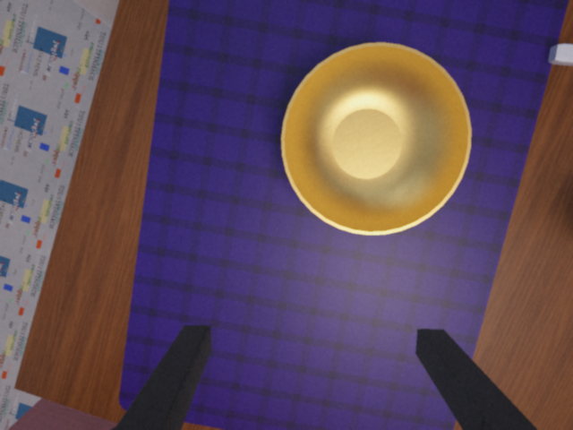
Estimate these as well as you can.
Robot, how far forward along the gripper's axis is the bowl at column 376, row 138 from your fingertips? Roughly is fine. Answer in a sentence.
I'd say 30 cm.
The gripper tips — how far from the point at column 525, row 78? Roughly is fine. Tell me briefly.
41 cm, roughly.
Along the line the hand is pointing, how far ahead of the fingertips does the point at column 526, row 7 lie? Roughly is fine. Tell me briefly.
30 cm ahead.
